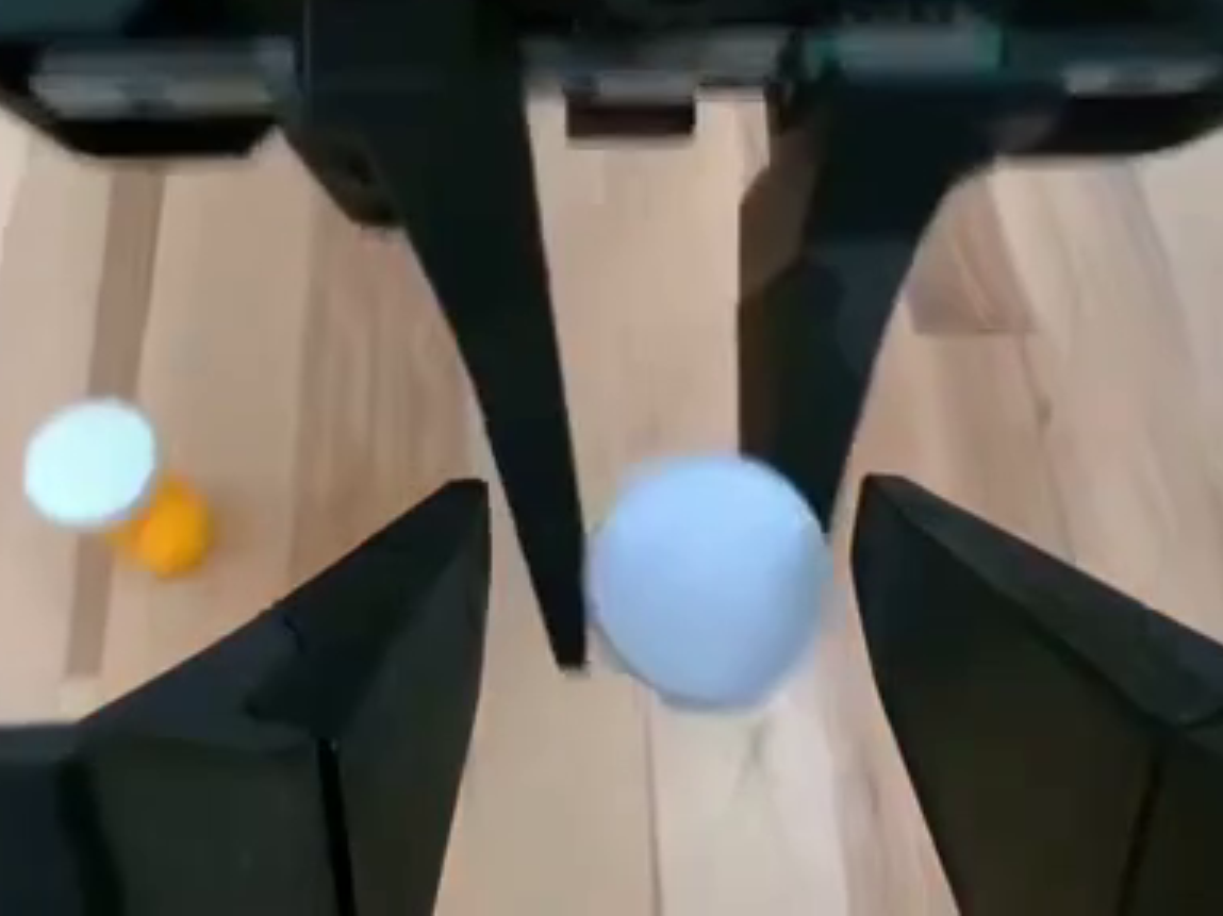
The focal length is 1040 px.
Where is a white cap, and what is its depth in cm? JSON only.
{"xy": [94, 451], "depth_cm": 21.1}
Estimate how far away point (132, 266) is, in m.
0.297
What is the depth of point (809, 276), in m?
0.132
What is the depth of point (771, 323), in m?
0.142
